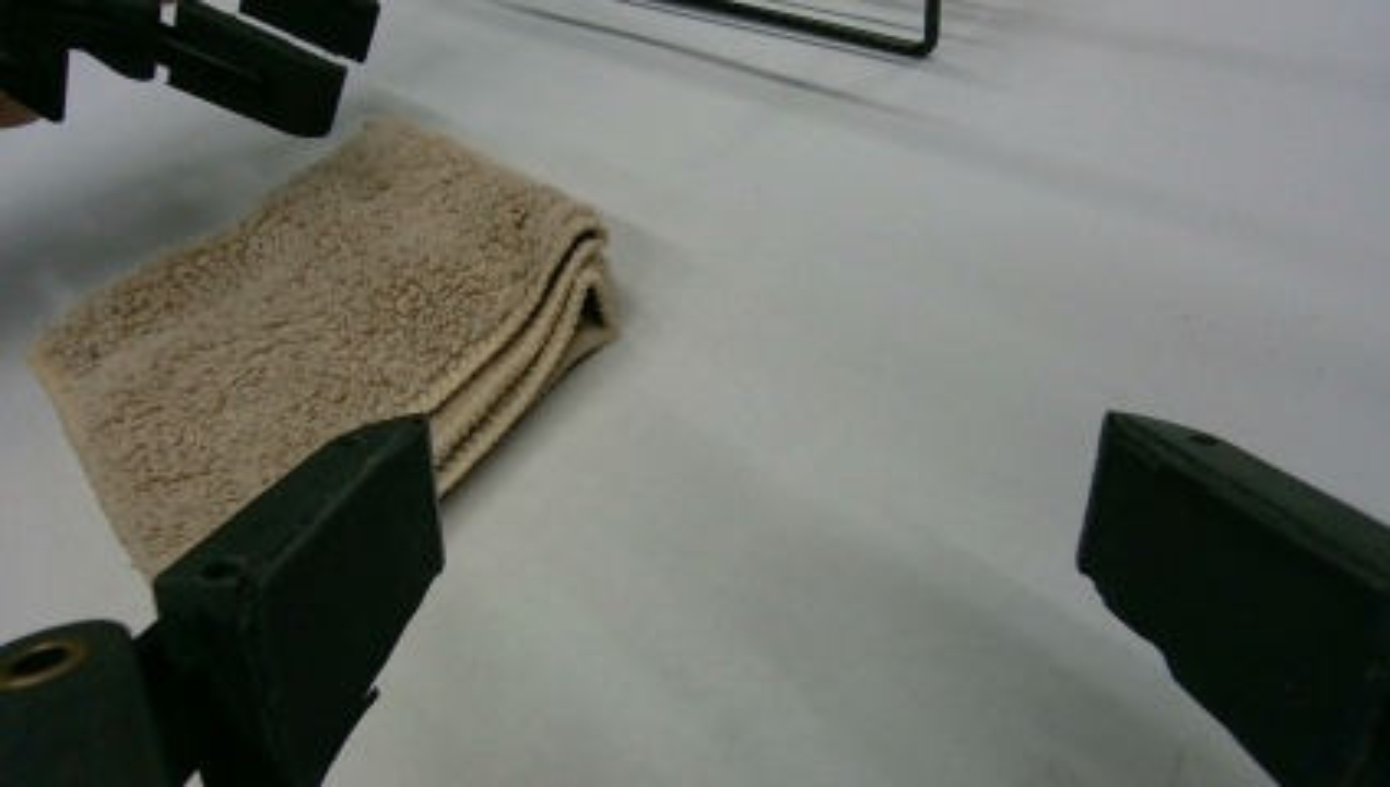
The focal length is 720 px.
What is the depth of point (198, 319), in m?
0.193
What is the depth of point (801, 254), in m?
0.182
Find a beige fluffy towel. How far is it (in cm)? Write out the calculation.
Pixel: (398, 296)
Endpoints: (101, 496), (575, 203)
Size in the image = √((575 − 101)² + (496 − 203)²) = 557 px
Actual size ≈ 12.8 cm
Depth = focal length × actual size / size in the image = 720 × 12.8 / 557 = 16.5 cm
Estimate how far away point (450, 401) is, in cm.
16.1
